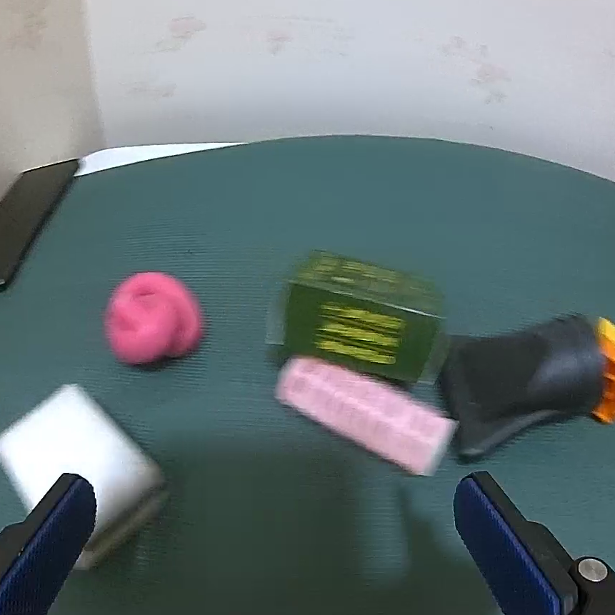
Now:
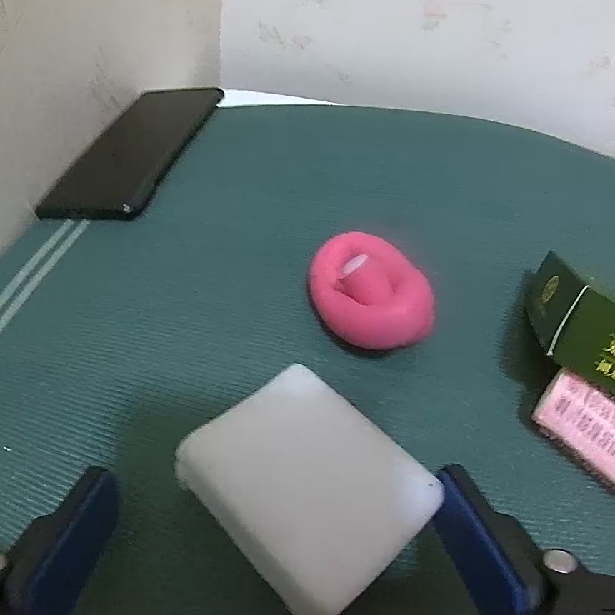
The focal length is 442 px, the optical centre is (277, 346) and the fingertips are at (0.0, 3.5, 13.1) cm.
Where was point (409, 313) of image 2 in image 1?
[158, 332]
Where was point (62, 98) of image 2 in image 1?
out of view
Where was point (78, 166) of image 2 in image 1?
out of view
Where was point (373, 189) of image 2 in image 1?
[179, 229]
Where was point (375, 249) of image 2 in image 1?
[156, 284]
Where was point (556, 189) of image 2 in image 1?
[357, 188]
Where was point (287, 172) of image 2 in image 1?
[115, 229]
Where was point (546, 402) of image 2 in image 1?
[282, 384]
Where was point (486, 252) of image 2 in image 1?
[270, 264]
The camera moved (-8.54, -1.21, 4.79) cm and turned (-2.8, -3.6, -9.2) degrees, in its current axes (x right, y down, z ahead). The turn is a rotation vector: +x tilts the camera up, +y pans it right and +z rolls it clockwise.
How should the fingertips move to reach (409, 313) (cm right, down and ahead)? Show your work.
Same point in image 1: (158, 332)
Lens distortion: small
Without the rotation = (158, 332) rotated by (2.8, 3.6, 9.2) degrees = (192, 294)
Shift in x = 192 - 409 = -217 px
Pixels from centre = 192 - 277 = -85 px
Depth = (focal length * move right - pixels from centre * move ahead) / shift = (442 * (-8.54) - (-85) * 4.79) / (-217) = (-3774.68 - (-407.15)) / (-217) = -3367.53 / (-217) = 15.5 cm
Right of the camera: about 4.8 cm
Down from the camera: about -1.2 cm
Offset = (right, down, depth) - fingertips = (4.8, -1.2, 15.5) - (0.0, 3.5, 13.1) = (4.8, -4.7, 2.4) cm
Would the fingertips close on that exact spot? no
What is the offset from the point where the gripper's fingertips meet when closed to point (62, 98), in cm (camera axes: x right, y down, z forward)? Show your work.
Same point in image 1: out of view, so can't triangulate
Depth: about 22.4 cm
Right of the camera: about -13.7 cm
Down from the camera: about -15.8 cm
Offset = (right, down, depth) - fingertips = (-13.7, -15.8, 22.4) - (0.0, 3.5, 13.1) = (-13.7, -19.3, 9.3) cm
Would the fingertips close on that exact spot? no
